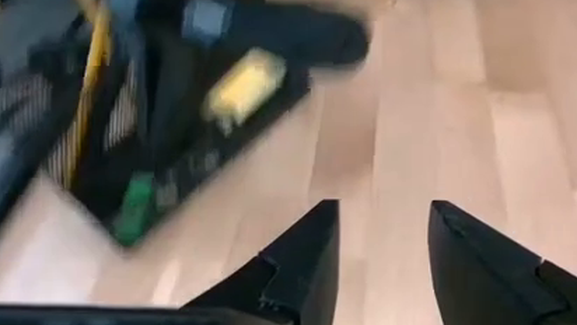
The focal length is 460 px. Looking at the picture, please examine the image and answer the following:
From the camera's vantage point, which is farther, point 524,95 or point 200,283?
point 524,95

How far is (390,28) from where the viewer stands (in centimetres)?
44.6

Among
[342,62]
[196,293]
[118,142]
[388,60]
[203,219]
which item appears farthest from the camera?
[388,60]

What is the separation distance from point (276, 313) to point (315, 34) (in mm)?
148

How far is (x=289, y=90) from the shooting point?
1.320 feet

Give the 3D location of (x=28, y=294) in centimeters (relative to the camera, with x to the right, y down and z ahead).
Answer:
(-17.7, 9.1, 33.5)

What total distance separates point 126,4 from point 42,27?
95.85 inches

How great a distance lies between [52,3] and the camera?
2.464m

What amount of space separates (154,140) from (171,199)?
0.087 meters

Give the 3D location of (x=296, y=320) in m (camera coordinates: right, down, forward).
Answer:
(0.001, 0.022, 0.065)

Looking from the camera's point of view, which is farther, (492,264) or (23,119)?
(23,119)

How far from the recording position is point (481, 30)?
0.417 m

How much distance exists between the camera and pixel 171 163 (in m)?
0.338

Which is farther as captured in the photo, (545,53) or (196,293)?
(545,53)

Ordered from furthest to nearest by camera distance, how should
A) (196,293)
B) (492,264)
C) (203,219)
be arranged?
(203,219), (196,293), (492,264)

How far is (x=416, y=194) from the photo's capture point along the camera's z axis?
0.319 meters

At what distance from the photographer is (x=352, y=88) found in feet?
1.318

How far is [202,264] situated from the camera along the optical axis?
12.67 inches

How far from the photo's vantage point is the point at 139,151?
373 millimetres

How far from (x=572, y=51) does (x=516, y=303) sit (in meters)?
0.403

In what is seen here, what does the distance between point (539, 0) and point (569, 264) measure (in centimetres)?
29.2

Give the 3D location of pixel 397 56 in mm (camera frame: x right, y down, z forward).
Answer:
(103, -100, 418)
